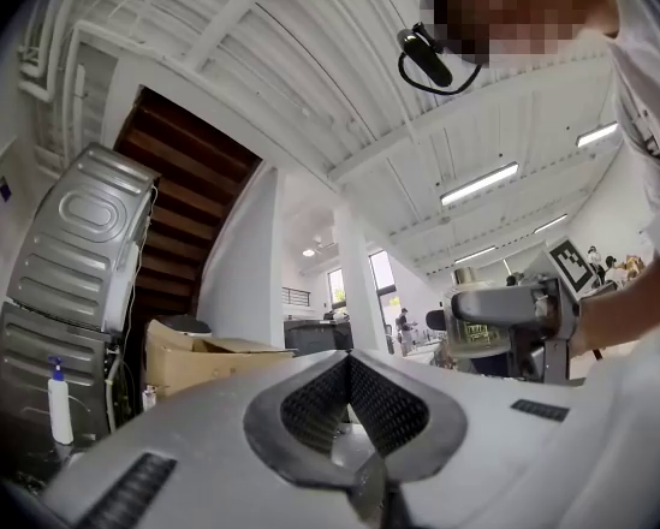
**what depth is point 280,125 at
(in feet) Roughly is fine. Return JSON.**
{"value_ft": 5}

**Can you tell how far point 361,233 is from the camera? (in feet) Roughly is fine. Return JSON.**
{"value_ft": 7}

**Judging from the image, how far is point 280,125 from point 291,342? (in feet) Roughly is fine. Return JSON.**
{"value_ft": 6}

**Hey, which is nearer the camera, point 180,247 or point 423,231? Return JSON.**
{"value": "point 180,247"}

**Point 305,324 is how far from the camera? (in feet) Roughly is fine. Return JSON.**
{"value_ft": 4}

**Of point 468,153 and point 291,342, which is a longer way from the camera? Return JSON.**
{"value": "point 468,153"}

